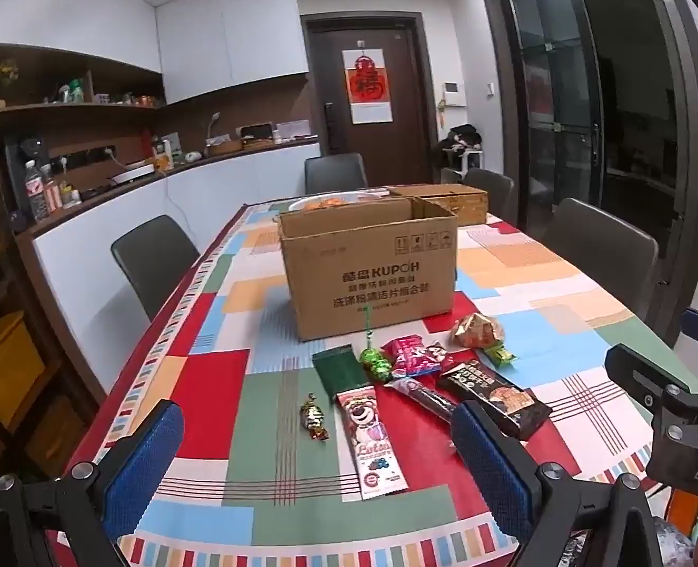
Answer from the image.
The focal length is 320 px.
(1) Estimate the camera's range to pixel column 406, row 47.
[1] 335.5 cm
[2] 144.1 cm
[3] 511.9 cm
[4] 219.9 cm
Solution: 4
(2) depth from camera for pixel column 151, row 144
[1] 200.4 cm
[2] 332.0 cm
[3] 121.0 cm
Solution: 1
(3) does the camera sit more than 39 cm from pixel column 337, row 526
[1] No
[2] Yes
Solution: 1
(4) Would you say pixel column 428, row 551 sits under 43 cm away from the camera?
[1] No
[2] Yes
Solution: 2
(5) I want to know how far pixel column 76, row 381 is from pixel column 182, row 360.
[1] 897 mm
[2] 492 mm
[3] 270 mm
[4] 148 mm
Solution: 1
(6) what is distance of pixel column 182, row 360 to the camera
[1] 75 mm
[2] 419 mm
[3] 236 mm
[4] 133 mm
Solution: 2
